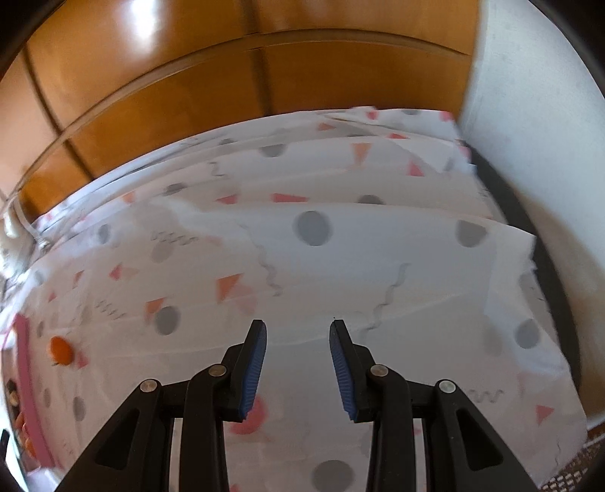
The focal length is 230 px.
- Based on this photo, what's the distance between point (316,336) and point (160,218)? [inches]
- The actual distance between point (316,336) and point (160,218) is close to 9.1 inches.
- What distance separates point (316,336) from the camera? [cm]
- The estimated depth of point (316,336) from the camera is 17.2 centimetres.
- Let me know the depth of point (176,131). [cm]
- The camera is separated from point (176,131) by 29.8 centimetres.
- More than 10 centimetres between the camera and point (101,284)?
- Yes
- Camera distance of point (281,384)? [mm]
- In this image, the depth of point (281,384) is roughly 157 millimetres.
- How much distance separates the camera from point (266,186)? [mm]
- The z-distance from the camera to point (266,186) is 249 millimetres.
